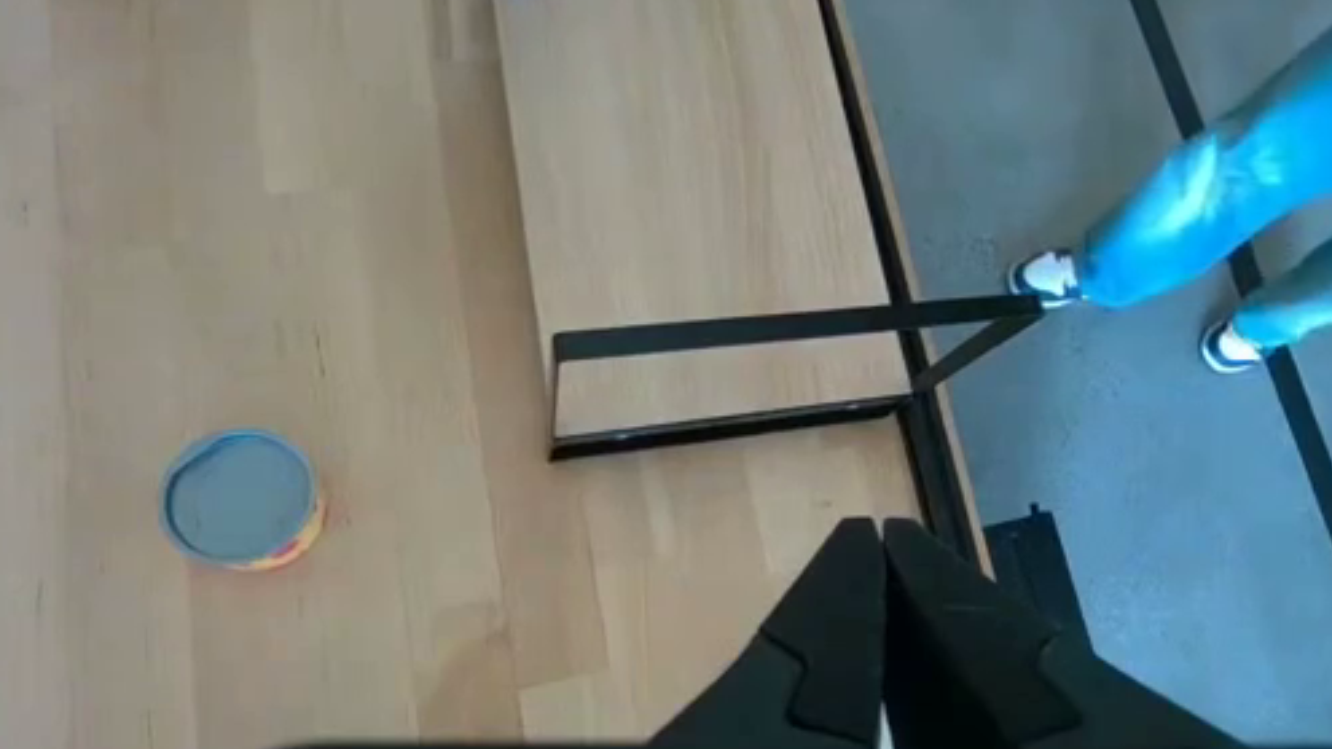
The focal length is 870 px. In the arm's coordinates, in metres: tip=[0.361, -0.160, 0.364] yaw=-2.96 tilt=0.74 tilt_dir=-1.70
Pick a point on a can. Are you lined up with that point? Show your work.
Can: at (240, 492)
Where the gripper would land if lowered vertically: (601, 670)
Gap right in the image ≈ -0.174 m
Gap up in the image ≈ 0.074 m
Image right, in the arm's axes = (cos(yaw), sin(yaw)) = (cos(-2.96), sin(-2.96)) = (-0.984, -0.181)
Image up, in the arm's axes = (-sin(yaw), cos(yaw)) = (0.181, -0.984)
Move = gap right * image right + gap up * image up = -0.174 * (-0.984, -0.181) + 0.074 * (0.181, -0.984) = (0.185, -0.041) m
New position = tip + move = (0.361, -0.160) + (0.185, -0.041) = (0.546, -0.201) m
Length of the move = sqrt(0.185^2 + (-0.041)^2) = 0.189 m
Lined up (within 0.02 m)? 0.189 >= 0.02, so no
